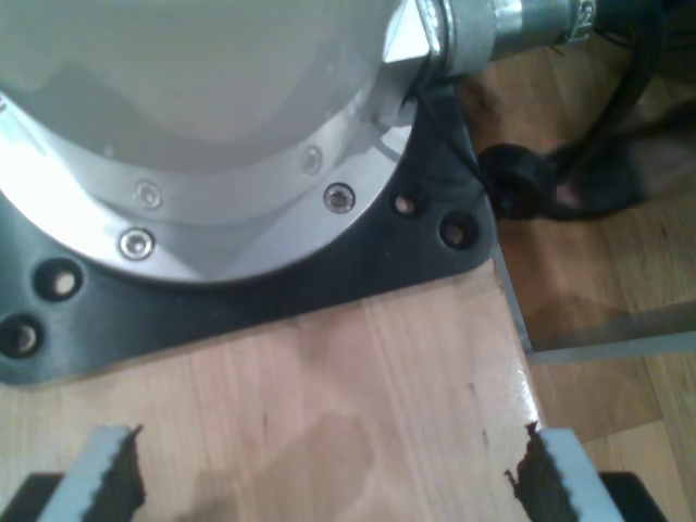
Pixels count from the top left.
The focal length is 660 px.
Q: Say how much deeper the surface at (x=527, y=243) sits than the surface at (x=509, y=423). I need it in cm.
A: 94.9
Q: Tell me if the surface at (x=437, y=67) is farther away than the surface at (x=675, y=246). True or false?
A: False.
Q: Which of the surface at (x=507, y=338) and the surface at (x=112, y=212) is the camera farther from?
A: surface at (x=507, y=338)
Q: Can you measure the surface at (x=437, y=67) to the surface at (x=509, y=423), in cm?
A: 10.6
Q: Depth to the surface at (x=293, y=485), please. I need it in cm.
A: 18.8
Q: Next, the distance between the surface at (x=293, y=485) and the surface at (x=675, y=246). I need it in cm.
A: 116.5
